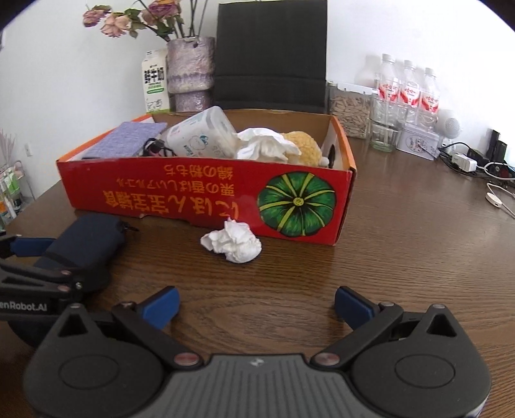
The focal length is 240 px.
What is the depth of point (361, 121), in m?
0.461
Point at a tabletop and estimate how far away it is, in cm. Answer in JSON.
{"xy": [402, 257], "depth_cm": 18.7}
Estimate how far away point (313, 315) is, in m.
0.147
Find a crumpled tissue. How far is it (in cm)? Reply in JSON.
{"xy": [233, 243], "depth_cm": 17.7}
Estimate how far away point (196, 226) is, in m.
0.219
